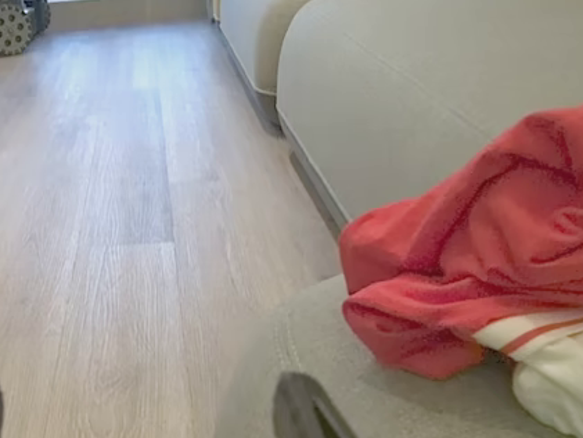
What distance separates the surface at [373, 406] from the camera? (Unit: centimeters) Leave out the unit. 32.2
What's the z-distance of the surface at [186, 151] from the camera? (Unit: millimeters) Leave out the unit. 1715
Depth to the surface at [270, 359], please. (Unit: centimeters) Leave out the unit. 39.3
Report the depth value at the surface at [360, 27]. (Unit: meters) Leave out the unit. 1.214
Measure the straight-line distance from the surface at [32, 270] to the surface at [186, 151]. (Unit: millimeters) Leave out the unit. 652
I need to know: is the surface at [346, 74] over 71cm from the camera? yes
